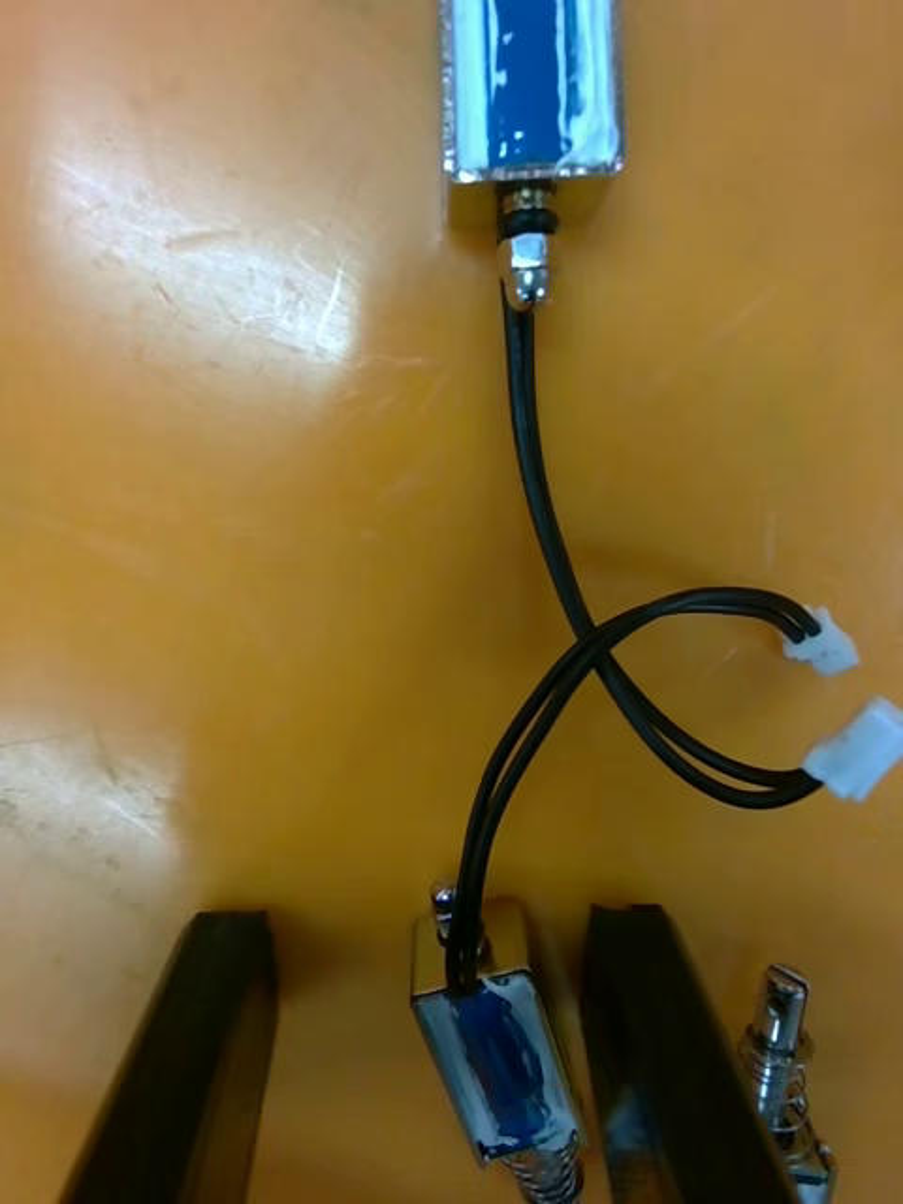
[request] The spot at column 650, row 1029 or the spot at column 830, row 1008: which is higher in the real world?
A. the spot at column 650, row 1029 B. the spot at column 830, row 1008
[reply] A.
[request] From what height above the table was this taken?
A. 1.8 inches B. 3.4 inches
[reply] B.
